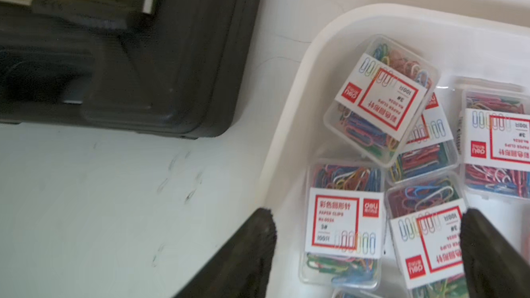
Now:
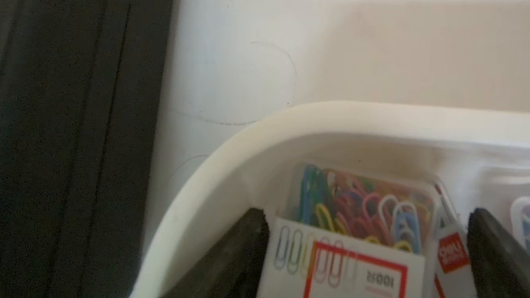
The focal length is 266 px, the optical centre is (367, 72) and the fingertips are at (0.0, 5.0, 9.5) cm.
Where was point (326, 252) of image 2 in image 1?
[384, 73]
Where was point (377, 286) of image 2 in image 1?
[403, 92]
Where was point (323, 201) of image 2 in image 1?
[387, 56]
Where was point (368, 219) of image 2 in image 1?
[403, 67]
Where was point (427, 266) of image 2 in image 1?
[426, 93]
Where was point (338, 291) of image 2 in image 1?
[385, 88]
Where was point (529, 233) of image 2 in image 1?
[469, 104]
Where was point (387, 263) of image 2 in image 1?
[410, 85]
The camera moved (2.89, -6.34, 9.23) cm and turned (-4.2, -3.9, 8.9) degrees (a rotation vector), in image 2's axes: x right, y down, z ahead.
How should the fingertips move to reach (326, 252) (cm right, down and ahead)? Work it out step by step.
Match in image 1: (384, 73)
Lens distortion: small
Without the rotation = (384, 73) rotated by (4.2, 3.9, -8.9) degrees = (401, 49)
Disparity in y = 49 - 252 = -203 px
Pixels from centre = 49 - 72 = -23 px
Depth = (focal length * move down - pixels from centre * move ahead) / disparity = (266 * (-6.34) - (-23) * 9.23) / (-203) = (-1686.44 - (-212.29)) / (-203) = -1474.15 / (-203) = 7.3 cm
Right of the camera ≈ -1.1 cm
Down from the camera ≈ 4.6 cm
Offset = (right, down, depth) - fingertips = (-1.1, 4.6, 7.3) - (0.0, 5.0, 9.5) = (-1.1, -0.4, -2.2) cm
Between the fingers? maybe
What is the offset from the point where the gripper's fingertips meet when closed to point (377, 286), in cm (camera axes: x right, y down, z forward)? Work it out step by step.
Match in image 1: (403, 92)
Lens distortion: small
Without the rotation = (403, 92) rotated by (4.2, 3.9, -8.9) degrees = (423, 65)
Disparity in y = 65 - 286 = -221 px
Pixels from centre = 65 - 72 = -7 px
Depth = (focal length * move down - pixels from centre * move ahead) / disparity = (266 * (-6.34) - (-7) * 9.23) / (-221) = (-1686.44 - (-64.61)) / (-221) = -1621.83 / (-221) = 7.3 cm
Right of the camera ≈ 0.3 cm
Down from the camera ≈ 5.4 cm
Offset = (right, down, depth) - fingertips = (0.3, 5.4, 7.3) - (0.0, 5.0, 9.5) = (0.3, 0.4, -2.2) cm
Between the fingers? yes
